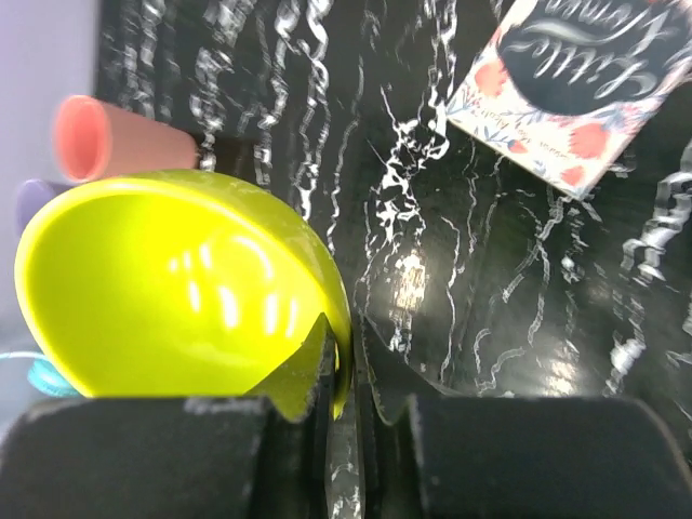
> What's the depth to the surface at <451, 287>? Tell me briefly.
Roughly 394 mm from the viewpoint.
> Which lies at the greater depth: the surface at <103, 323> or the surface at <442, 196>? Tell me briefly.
The surface at <442, 196> is farther.
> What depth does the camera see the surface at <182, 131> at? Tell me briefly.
Close to 522 mm.
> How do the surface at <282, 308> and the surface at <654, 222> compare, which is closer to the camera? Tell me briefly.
That's the surface at <282, 308>.
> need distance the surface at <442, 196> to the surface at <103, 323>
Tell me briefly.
About 304 mm, straight-line.
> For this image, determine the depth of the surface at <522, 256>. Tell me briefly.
The depth is 363 mm.
